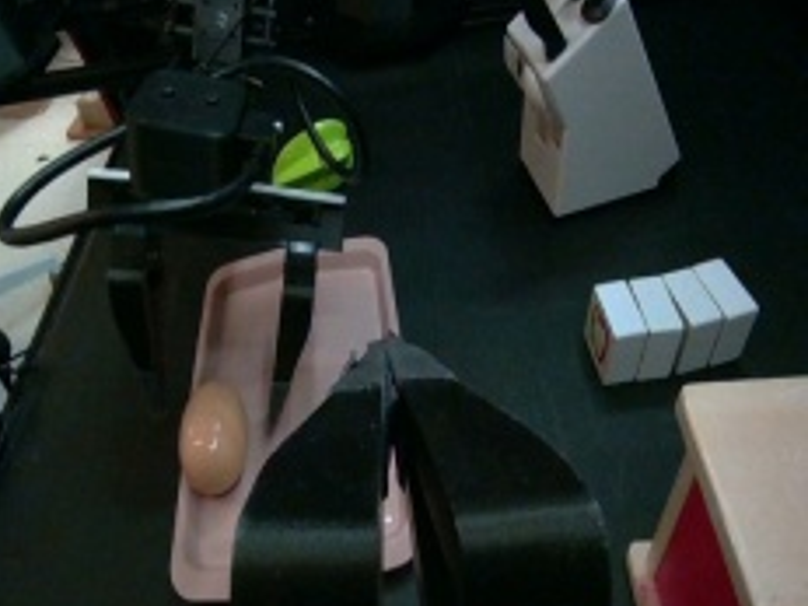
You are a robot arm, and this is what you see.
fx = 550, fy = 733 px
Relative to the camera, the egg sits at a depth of 0.322 meters.
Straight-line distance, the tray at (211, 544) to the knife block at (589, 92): 0.337 meters.
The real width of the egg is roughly 0.038 meters.
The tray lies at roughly 0.321 meters from the camera.
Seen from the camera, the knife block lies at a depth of 0.387 meters.
